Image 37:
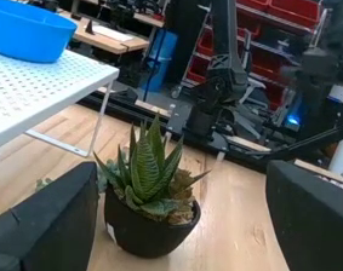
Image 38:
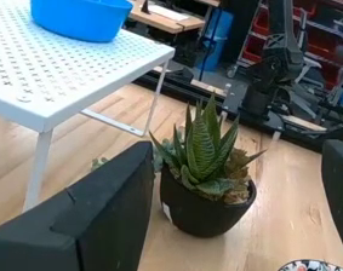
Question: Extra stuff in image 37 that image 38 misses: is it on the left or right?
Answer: Right.

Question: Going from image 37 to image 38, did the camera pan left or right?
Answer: Left.

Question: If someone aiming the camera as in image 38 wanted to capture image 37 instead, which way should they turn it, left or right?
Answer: Right.

